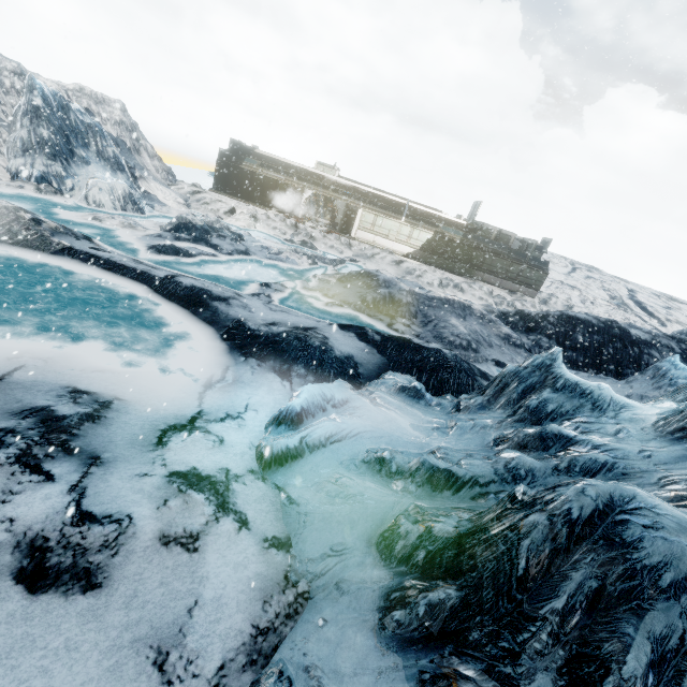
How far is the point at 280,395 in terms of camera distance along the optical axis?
8.56m

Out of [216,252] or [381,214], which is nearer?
[216,252]

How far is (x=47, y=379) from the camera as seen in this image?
268 inches

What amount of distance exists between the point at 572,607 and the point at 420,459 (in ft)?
9.58

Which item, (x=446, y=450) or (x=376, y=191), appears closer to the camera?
(x=446, y=450)

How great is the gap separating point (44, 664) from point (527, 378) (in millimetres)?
8040

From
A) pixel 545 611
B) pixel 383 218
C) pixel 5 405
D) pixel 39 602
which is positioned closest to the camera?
pixel 545 611

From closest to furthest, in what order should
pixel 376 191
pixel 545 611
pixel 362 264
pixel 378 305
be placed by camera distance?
1. pixel 545 611
2. pixel 378 305
3. pixel 362 264
4. pixel 376 191

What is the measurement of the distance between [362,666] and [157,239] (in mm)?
18353

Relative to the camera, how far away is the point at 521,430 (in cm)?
588

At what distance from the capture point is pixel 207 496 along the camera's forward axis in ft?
17.2

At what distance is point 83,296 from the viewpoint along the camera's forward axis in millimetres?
10578

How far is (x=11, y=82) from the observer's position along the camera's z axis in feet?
68.5

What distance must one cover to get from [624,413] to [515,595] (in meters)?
4.16

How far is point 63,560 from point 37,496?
3.36 ft

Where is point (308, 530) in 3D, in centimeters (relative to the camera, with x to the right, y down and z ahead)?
(-53, 283, 519)

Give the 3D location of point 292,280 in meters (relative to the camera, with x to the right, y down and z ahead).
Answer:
(-2.75, -3.38, 18.50)

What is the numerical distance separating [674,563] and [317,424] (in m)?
5.42

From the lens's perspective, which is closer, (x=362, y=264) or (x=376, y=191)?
(x=362, y=264)

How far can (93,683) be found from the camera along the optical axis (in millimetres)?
3303

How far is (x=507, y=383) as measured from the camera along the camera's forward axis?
24.1 ft

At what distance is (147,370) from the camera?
8.18m

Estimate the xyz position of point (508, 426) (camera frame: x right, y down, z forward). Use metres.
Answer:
(3.11, 1.57, 6.49)
